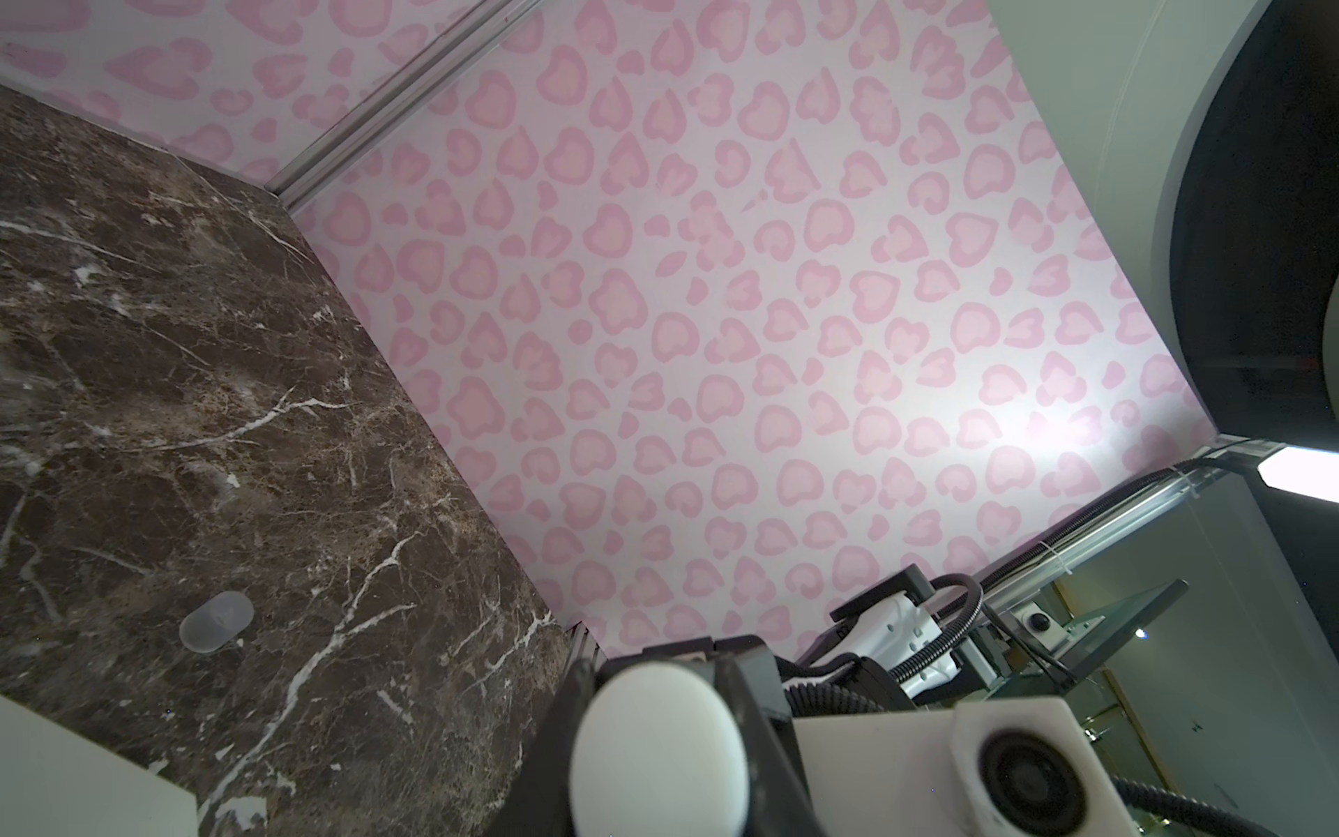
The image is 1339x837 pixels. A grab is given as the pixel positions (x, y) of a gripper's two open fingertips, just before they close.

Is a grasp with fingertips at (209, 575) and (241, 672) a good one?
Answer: Yes

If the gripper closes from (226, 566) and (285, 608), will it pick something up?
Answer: No

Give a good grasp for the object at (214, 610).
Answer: [[184, 594], [237, 654]]

